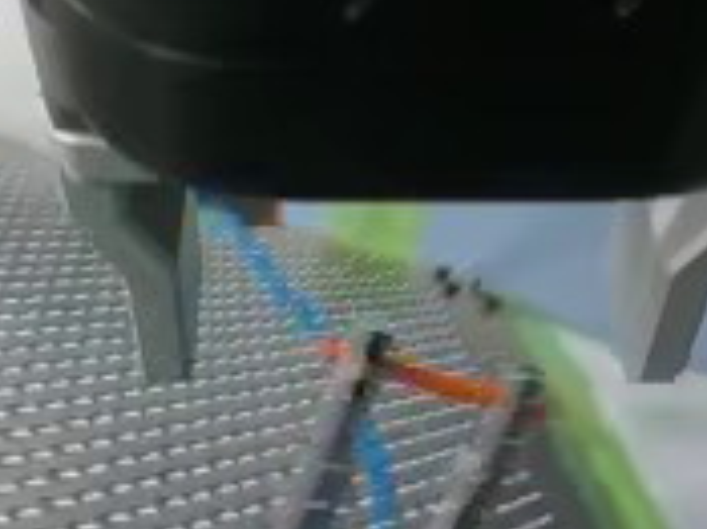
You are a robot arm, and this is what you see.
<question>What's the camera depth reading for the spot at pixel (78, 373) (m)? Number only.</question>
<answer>0.516</answer>
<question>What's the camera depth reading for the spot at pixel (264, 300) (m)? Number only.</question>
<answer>0.680</answer>
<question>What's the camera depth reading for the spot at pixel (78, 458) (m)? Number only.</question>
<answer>0.449</answer>
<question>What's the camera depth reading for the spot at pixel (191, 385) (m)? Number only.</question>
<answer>0.544</answer>
